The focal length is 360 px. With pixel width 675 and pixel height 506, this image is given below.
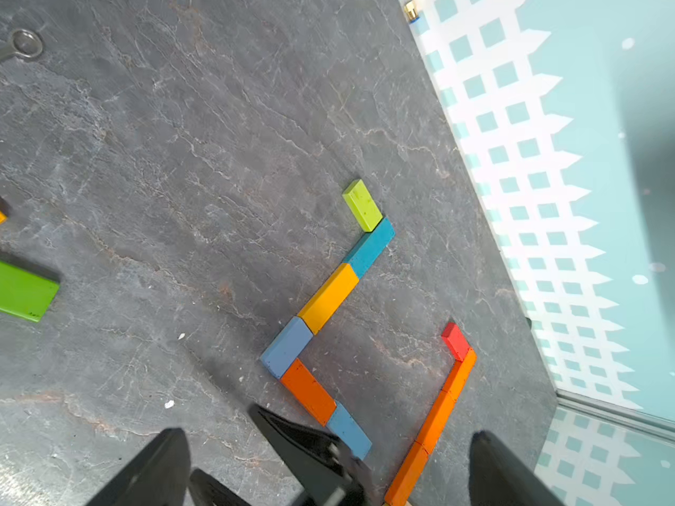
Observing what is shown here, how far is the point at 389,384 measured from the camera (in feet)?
1.71

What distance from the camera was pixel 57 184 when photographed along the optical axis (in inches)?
10.85

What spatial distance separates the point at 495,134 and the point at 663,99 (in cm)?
20.8

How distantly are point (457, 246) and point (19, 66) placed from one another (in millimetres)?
589

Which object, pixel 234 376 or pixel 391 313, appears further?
pixel 391 313

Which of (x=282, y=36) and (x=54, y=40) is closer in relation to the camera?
(x=54, y=40)

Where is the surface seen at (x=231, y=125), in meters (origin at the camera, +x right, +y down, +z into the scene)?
(-0.111, -0.124, 0.365)

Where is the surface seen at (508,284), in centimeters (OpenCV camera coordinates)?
(34.7, 5.9, 73.8)

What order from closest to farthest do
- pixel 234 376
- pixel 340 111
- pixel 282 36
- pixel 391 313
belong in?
1. pixel 234 376
2. pixel 282 36
3. pixel 340 111
4. pixel 391 313

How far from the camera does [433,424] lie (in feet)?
1.86

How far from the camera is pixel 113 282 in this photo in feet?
0.99

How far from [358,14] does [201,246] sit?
35.7 cm

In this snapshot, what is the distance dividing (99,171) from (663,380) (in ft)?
3.30

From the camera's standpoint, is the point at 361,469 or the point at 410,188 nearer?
the point at 361,469

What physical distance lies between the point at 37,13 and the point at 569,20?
1.880 ft

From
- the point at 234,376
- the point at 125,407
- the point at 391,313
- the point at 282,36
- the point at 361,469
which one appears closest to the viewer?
the point at 361,469

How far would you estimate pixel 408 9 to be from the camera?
551mm

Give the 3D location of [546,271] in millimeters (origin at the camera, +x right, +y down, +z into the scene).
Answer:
(419, 34, 732)

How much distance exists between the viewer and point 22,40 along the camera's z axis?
259 millimetres

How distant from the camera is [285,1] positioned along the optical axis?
1.322 feet

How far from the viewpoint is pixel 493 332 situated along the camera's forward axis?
2.310 ft

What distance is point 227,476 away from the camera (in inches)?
14.51

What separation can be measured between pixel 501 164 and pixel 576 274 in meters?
0.26
